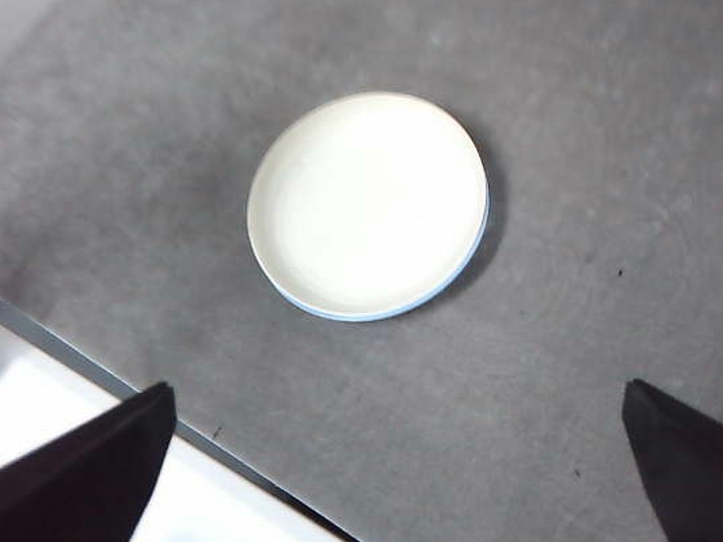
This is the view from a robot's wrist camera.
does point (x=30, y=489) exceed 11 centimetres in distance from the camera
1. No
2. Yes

1

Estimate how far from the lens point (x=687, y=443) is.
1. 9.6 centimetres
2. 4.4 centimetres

1

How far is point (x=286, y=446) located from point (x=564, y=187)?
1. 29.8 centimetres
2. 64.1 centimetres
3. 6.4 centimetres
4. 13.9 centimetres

1

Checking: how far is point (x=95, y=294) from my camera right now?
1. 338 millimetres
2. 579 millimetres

2

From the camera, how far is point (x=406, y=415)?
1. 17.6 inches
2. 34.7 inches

1

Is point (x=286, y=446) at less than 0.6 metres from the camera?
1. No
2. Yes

2

